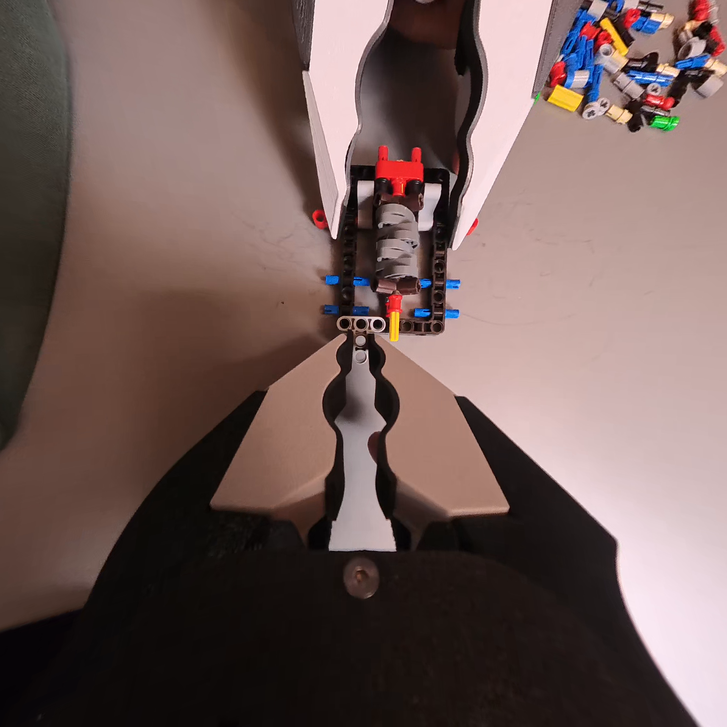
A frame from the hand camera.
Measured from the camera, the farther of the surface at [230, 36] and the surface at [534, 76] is the surface at [230, 36].
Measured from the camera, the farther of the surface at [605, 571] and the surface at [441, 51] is the surface at [441, 51].
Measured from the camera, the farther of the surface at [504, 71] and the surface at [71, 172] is the surface at [71, 172].
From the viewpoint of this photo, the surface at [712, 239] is 171 mm away.
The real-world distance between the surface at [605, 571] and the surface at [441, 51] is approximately 248 mm.
